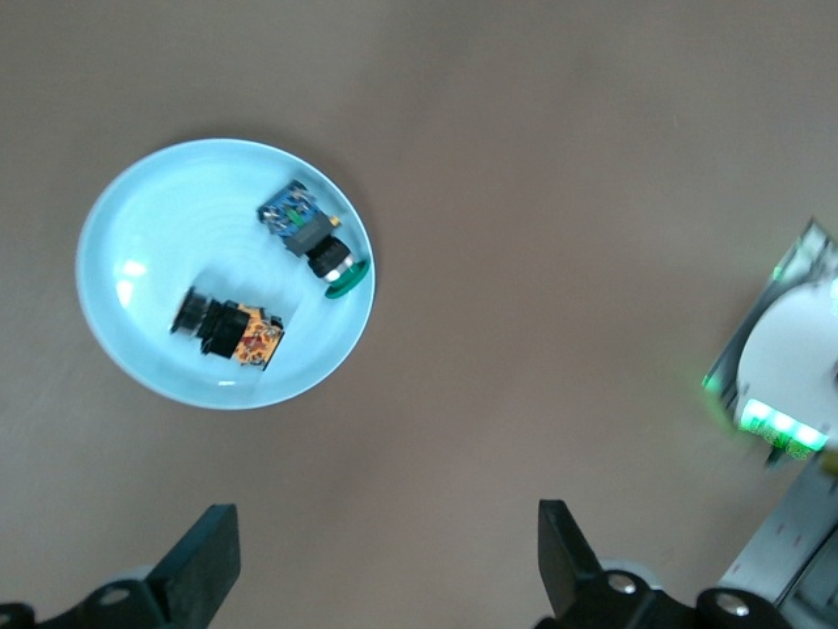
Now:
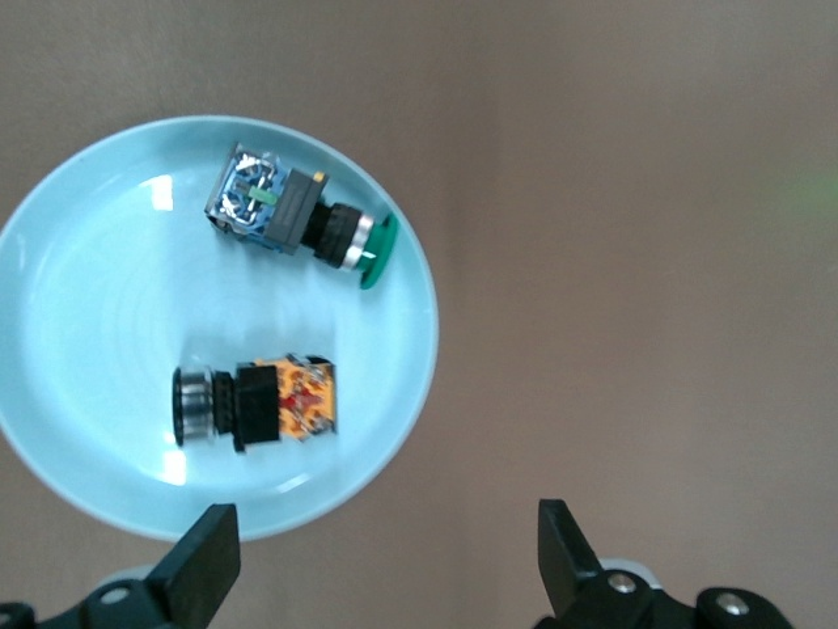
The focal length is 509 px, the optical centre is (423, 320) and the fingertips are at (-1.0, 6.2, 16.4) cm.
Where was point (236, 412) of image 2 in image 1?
[214, 330]
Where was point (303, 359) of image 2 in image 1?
[268, 319]
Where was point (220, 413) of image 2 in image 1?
[204, 326]
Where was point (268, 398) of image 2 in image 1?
[236, 332]
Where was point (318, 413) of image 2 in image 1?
[260, 354]
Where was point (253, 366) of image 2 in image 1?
[237, 307]
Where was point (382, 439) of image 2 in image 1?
[289, 385]
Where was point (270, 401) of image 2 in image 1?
[236, 335]
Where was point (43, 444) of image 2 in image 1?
[93, 292]
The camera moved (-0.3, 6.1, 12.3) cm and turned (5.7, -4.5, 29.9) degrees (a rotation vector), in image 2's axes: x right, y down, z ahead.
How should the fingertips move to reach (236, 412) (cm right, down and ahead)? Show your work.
Match in image 1: (214, 330)
Lens distortion: small
With the camera's turn undone = (214, 330) rotated by (-5.7, 4.5, -29.9) degrees = (300, 470)
Disparity in x = 300 - 236 = 64 px
Pixels from centre = 300 - 423 = -123 px
Depth = (focal length × move right - pixels from centre × move ahead) / disparity = (509 × (-0.3) - (-123) × 12.3) / 64 = (-152.7 - (-1512.9)) / 64 = 1360.2 / 64 = 21.3 cm
Right of the camera = (x - centre x) × depth / focal length = (236 - 423) × 21.3 / 509 = -7.8 cm
Down from the camera = (y - centre y) × depth / focal length = (412 - 320) × 21.3 / 509 = 3.8 cm
Offset = (right, down, depth) - fingertips = (-7.8, 3.8, 21.3) - (-1.0, 6.2, 16.4) = (-6.8, -2.4, 4.9) cm
Between the fingers? no
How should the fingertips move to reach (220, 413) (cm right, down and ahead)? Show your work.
Match in image 1: (204, 326)
Lens distortion: small
With the camera's turn undone = (204, 326) rotated by (-5.7, 4.5, -29.9) degrees = (289, 471)
Disparity in x = 289 - 220 = 69 px
Pixels from centre = 289 - 423 = -134 px
Depth = (focal length × move right - pixels from centre × move ahead) / disparity = (509 × (-0.3) - (-134) × 12.3) / 69 = (-152.7 - (-1648.2)) / 69 = 1495.5 / 69 = 21.7 cm
Right of the camera = (x - centre x) × depth / focal length = (220 - 423) × 21.7 / 509 = -8.7 cm
Down from the camera = (y - centre y) × depth / focal length = (413 - 320) × 21.7 / 509 = 4.0 cm
Offset = (right, down, depth) - fingertips = (-8.7, 4.0, 21.7) - (-1.0, 6.2, 16.4) = (-7.7, -2.2, 5.3) cm
Between the fingers? no
